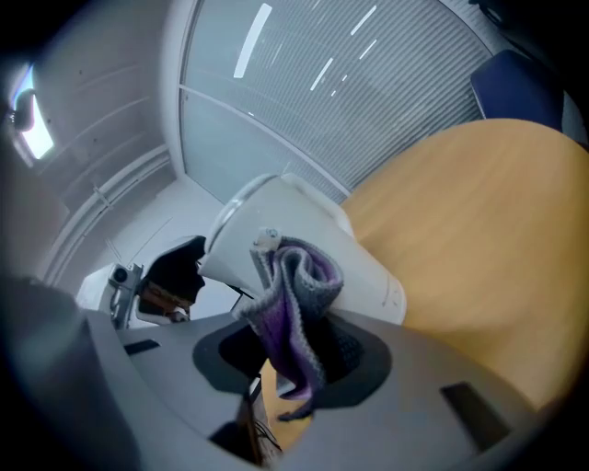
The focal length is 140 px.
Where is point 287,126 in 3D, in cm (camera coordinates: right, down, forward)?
(-4.5, -61.6, 67.9)

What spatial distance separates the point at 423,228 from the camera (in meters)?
0.22

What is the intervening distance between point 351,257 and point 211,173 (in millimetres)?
1597

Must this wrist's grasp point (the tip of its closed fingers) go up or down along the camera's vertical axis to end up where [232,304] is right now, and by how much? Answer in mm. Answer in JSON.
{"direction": "down", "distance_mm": 615}

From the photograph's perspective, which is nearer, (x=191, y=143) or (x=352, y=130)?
(x=352, y=130)

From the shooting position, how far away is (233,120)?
759 millimetres

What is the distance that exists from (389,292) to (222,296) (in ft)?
4.59

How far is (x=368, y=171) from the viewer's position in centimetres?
67.8

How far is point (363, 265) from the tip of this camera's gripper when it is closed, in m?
0.10

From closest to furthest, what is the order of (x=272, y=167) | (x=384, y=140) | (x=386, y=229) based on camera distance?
(x=386, y=229), (x=384, y=140), (x=272, y=167)

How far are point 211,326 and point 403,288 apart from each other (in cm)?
26.4

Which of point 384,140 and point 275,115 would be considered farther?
point 275,115

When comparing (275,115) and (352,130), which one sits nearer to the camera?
(352,130)

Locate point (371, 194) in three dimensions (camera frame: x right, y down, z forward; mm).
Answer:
(323, -168, 538)

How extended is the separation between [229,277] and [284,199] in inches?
3.62

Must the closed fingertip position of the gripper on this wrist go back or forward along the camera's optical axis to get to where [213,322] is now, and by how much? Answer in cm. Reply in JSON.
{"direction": "back", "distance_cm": 4.0}

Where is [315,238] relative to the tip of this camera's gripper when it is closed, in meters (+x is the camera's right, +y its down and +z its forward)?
(0.026, -0.049, 0.024)

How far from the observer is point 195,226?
1473 millimetres

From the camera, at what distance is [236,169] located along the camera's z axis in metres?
1.09

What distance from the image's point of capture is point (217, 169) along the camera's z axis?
1.18 meters

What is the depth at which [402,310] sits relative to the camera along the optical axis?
0.491 feet

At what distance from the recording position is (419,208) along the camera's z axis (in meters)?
0.26

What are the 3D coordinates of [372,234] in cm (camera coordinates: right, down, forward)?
(22.1, 0.0, 37.0)

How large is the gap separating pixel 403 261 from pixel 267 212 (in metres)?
0.26

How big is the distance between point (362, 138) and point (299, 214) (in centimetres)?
71.2

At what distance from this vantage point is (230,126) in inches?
31.50

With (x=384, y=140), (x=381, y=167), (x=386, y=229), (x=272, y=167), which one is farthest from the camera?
(x=272, y=167)
